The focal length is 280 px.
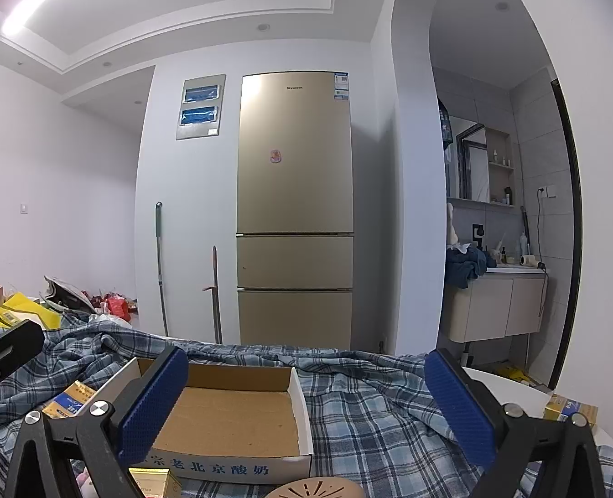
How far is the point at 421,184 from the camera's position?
129.7 cm

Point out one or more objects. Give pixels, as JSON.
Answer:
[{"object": "plush", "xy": [86, 481]}]

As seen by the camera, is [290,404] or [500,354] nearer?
[290,404]

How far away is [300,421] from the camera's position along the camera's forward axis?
0.268 meters

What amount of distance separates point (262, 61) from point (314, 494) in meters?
2.245

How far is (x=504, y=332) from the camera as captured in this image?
1.326 meters

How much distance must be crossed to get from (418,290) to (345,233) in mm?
480

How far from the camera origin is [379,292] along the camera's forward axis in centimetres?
171.1

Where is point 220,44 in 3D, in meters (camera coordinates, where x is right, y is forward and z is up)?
(-0.670, 1.708, 1.629)

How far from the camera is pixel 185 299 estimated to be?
5.832 ft

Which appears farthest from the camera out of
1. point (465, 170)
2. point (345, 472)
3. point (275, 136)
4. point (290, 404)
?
point (465, 170)

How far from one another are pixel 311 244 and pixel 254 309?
396mm

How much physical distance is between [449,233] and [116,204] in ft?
11.619

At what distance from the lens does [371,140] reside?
1.743 m

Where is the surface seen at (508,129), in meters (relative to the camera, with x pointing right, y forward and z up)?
(1.619, 1.676, 0.998)

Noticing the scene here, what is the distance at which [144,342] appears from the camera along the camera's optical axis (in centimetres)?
42.9

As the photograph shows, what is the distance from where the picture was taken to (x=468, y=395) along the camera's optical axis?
0.070 m

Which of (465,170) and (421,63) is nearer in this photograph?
(421,63)
